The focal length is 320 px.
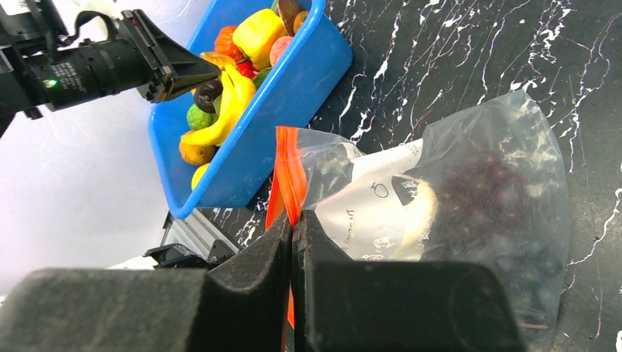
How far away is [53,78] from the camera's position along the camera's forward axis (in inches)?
12.65

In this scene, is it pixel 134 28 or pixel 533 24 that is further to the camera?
pixel 134 28

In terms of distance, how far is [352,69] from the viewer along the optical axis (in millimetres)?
489

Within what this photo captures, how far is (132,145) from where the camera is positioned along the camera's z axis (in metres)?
0.671

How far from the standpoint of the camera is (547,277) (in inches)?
10.82

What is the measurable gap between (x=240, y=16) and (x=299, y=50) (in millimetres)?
277

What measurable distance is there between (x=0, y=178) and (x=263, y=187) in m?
0.454

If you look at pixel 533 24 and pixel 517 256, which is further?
pixel 533 24

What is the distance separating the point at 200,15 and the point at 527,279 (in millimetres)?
714

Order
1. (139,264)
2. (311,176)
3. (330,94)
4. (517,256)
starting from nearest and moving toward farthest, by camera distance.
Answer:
(311,176) → (517,256) → (139,264) → (330,94)

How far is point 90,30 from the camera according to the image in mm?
389

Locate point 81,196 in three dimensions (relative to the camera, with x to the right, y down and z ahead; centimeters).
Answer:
(-45.9, 4.0, 64.0)

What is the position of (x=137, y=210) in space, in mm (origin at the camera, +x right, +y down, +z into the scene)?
(-391, 77, 722)

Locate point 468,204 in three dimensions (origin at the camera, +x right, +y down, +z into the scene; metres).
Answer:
(0.155, 0.029, 0.315)

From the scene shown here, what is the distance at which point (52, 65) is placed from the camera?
32.3 centimetres

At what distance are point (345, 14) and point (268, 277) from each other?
1.774ft

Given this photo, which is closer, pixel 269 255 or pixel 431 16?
pixel 269 255

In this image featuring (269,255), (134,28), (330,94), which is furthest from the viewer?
(330,94)

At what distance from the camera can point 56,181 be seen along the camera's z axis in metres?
0.605

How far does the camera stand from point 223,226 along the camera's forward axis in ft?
2.049

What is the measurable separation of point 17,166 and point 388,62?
2.130 ft

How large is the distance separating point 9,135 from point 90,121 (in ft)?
0.389

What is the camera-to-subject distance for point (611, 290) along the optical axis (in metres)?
0.250
